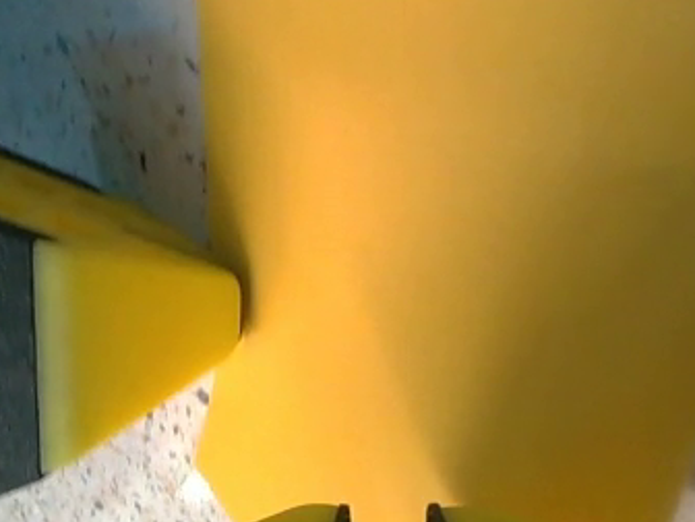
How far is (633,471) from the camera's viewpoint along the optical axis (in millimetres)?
103

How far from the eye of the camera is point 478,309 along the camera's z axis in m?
0.11

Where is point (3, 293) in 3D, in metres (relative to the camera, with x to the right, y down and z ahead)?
(-0.047, 0.004, 0.112)

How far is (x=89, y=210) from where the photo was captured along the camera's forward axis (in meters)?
0.14

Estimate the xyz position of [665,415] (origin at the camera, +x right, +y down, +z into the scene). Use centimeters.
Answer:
(3.9, 1.9, 9.8)

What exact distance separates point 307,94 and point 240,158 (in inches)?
0.80

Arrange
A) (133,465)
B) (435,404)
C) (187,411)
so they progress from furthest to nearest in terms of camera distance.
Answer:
1. (133,465)
2. (187,411)
3. (435,404)

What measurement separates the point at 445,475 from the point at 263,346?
4.1cm

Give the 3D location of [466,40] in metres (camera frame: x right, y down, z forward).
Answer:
(0.015, -0.027, 0.099)

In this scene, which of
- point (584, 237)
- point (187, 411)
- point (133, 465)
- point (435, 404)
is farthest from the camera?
point (133, 465)

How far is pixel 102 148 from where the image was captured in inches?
6.33

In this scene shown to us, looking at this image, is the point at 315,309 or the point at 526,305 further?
the point at 315,309

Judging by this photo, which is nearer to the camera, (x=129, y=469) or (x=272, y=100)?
(x=272, y=100)

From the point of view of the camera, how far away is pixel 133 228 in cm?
13.8

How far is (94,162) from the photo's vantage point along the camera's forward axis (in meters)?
0.17

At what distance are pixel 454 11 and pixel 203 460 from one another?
0.11 metres

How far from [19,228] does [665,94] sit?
3.32 inches

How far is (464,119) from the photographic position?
0.337 ft

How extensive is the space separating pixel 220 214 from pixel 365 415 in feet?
0.14

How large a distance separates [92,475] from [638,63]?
0.18 meters

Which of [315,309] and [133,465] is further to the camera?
[133,465]

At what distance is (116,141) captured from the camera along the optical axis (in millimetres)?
157

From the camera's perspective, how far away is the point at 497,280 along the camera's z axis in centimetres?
10.7
